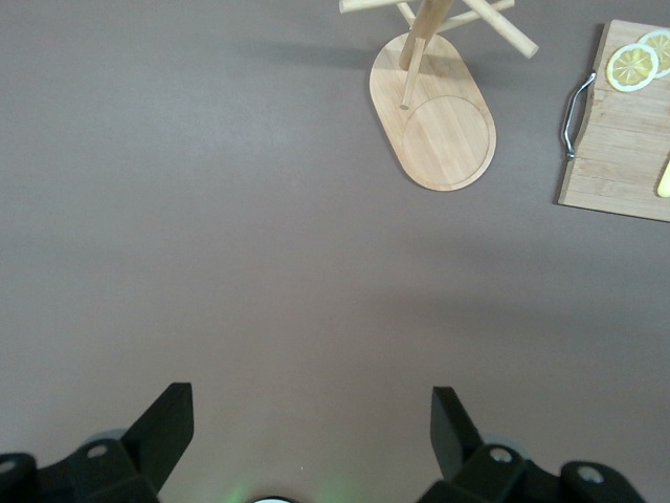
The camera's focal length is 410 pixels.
Q1. is the camera less than 80 cm away from the spot at pixel 392,289
(yes/no)
A1. yes

Q2. is the camera less than 100 cm away from the spot at pixel 535,288
(yes/no)
A2. yes

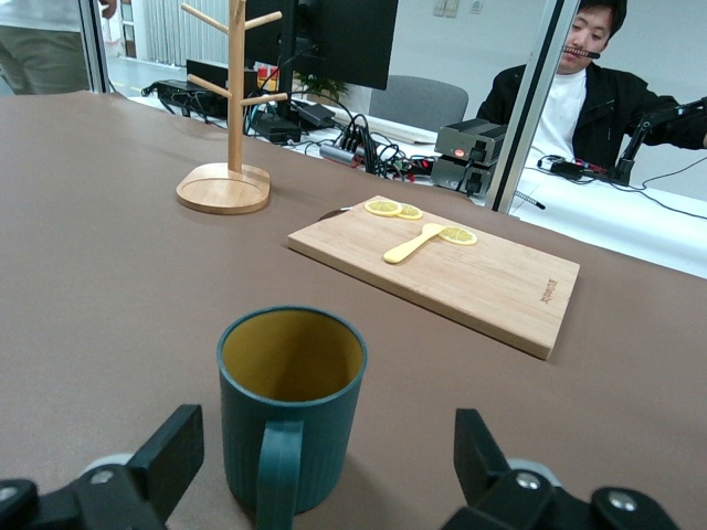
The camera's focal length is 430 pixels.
Q3. is the camera less than 50 cm away from the spot at pixel 365,180
(yes/no)
A3. no

Q4. is the camera less than 100 cm away from the spot at pixel 295,229
(yes/no)
A4. yes

